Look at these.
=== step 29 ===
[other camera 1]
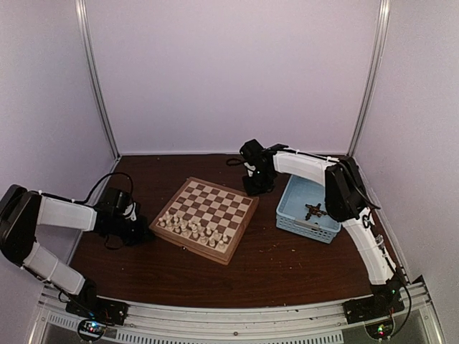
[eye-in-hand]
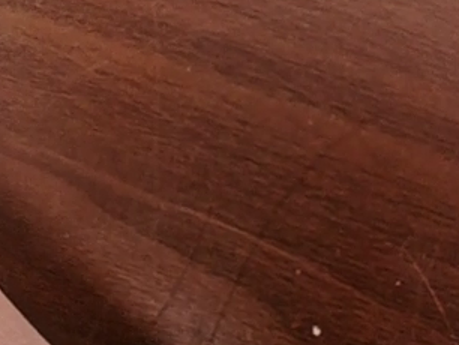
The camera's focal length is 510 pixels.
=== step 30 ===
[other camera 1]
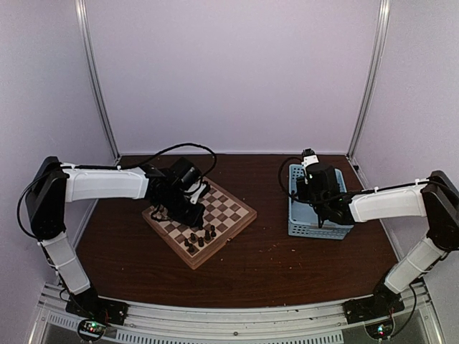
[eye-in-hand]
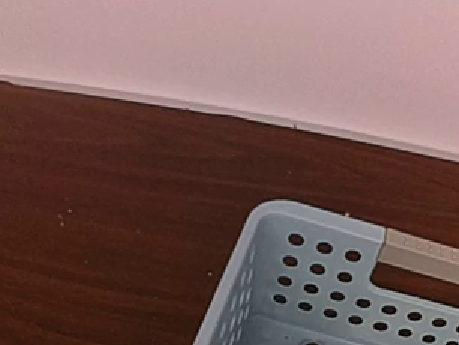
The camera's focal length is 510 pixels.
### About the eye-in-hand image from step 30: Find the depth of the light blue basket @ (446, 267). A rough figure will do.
23 cm

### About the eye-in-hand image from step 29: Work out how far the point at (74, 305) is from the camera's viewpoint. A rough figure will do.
11 cm

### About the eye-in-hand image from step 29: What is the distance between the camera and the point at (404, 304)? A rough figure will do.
9 cm

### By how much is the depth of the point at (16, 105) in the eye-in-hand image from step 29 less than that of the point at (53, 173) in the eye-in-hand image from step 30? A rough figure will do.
26 cm

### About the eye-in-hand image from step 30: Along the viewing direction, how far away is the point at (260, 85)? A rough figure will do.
47 cm

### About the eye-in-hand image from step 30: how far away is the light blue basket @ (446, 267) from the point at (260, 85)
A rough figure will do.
28 cm

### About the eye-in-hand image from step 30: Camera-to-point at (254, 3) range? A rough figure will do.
42 cm

